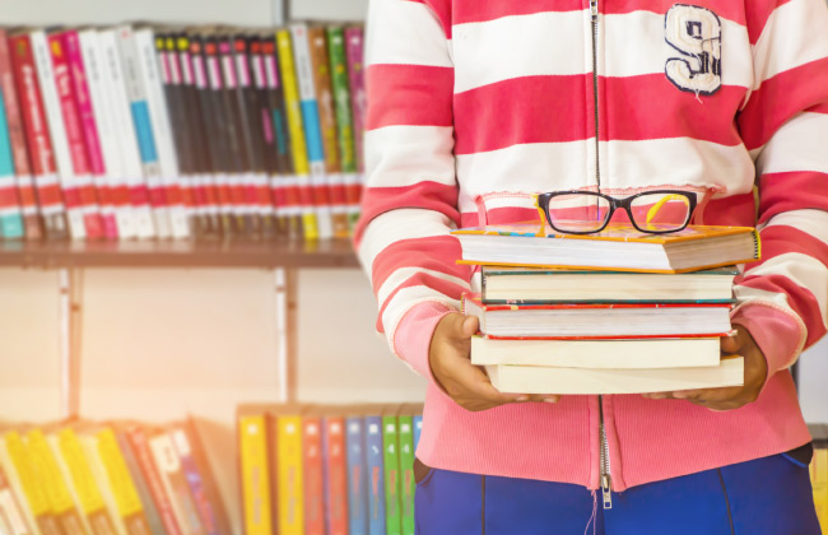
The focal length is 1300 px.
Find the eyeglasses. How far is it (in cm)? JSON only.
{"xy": [605, 205], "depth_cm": 106.4}
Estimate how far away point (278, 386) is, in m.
1.820
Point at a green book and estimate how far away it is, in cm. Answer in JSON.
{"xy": [343, 117], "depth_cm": 162.1}
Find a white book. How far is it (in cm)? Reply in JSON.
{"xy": [615, 380], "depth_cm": 92.8}
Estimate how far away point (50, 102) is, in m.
1.615
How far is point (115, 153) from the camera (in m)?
1.627
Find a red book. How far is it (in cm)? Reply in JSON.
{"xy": [37, 138], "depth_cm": 162.6}
